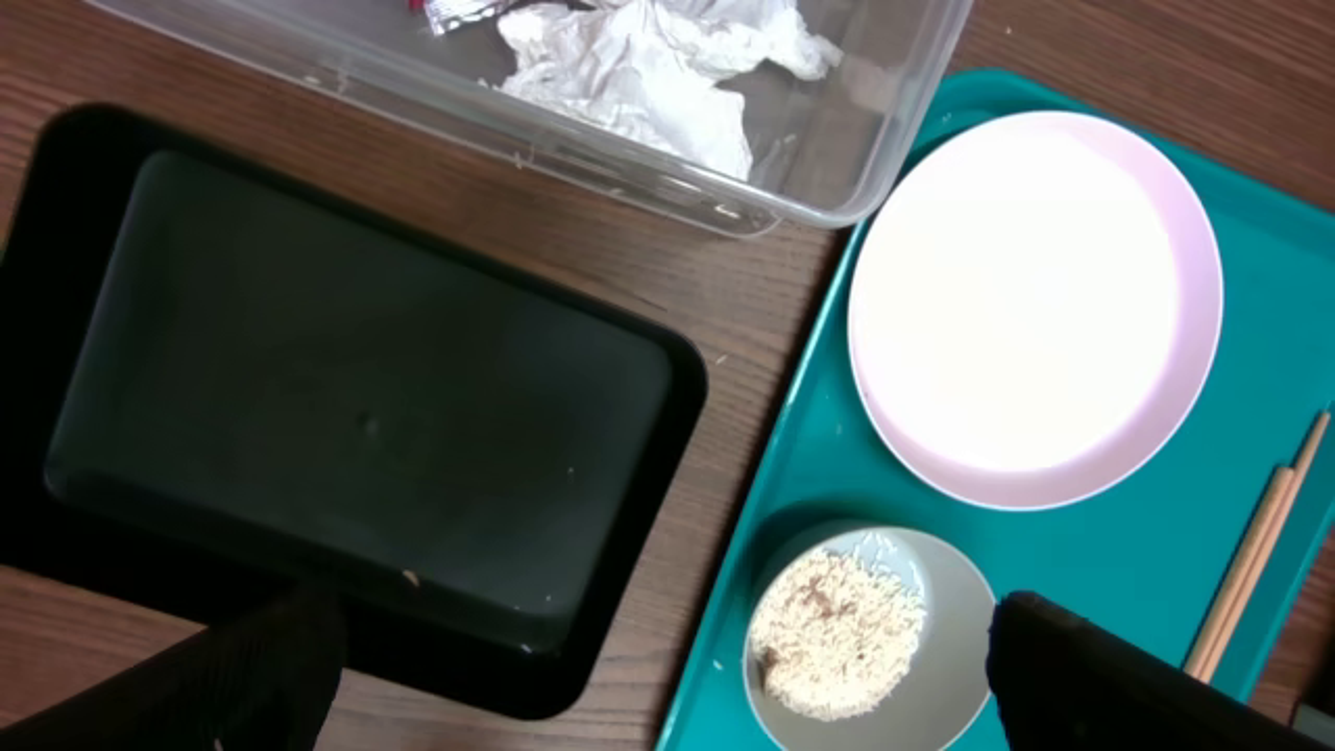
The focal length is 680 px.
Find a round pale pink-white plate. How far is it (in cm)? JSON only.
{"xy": [1035, 299], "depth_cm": 33.2}
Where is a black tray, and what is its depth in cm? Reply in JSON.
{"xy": [322, 405], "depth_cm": 30.9}
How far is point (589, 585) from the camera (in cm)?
33.5
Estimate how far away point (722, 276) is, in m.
0.322
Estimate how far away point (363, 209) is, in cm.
29.7
